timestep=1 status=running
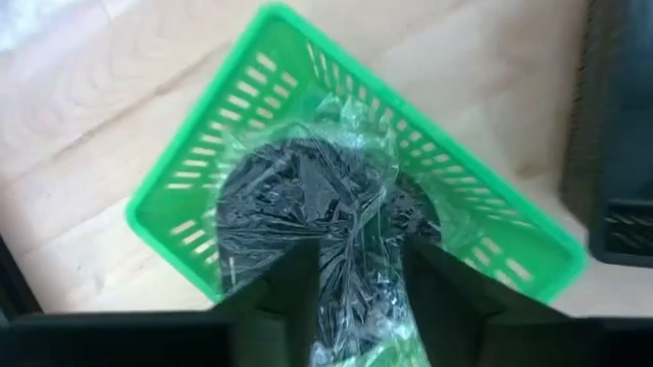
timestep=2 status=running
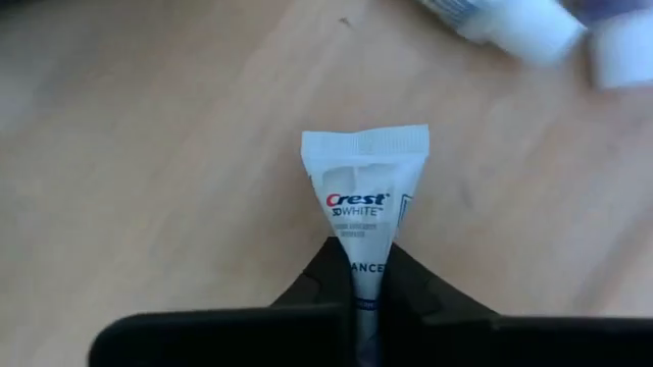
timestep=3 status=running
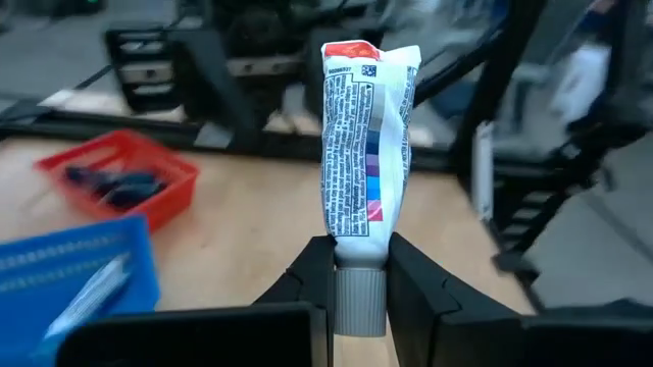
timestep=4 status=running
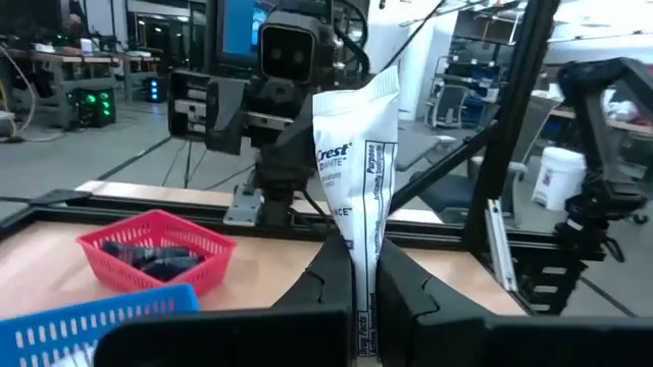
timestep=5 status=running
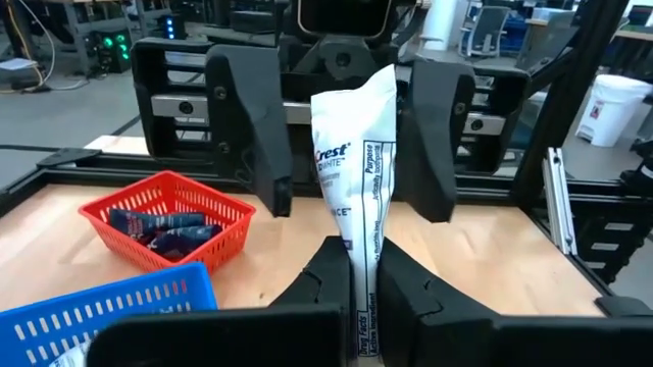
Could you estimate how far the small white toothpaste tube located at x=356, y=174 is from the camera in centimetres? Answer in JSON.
{"value_cm": 8.9}
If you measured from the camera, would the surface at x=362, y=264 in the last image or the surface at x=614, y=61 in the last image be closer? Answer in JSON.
{"value": "surface at x=362, y=264 in the last image"}
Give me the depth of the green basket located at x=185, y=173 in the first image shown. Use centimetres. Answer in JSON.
{"value_cm": 15.2}
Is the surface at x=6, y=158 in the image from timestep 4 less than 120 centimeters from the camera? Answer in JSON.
{"value": false}
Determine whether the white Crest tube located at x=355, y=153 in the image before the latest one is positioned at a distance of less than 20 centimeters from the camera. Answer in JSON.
{"value": true}
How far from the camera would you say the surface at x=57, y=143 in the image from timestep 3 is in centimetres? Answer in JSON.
{"value_cm": 49.5}
